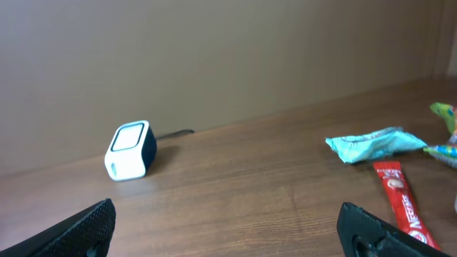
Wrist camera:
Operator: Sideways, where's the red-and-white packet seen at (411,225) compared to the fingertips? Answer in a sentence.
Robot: For the fingers to line up with the red-and-white packet seen at (411,225), the hand should shift 200 millimeters to the right.
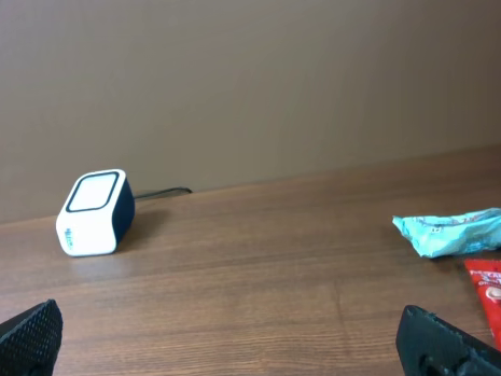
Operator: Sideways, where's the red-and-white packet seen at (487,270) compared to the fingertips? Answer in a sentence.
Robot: For the fingers to line up with the red-and-white packet seen at (487,270), the hand should shift 244 millimeters to the right.
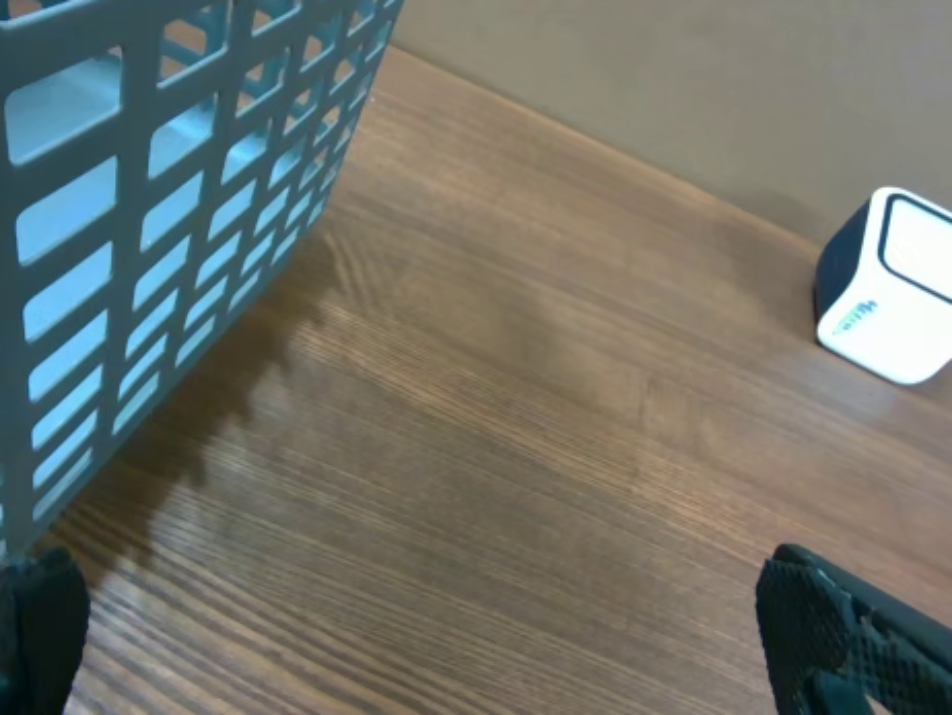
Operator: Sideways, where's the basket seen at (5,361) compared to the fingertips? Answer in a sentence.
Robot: For the fingers to line up with the basket seen at (5,361), the hand should shift 84 millimeters to the left.
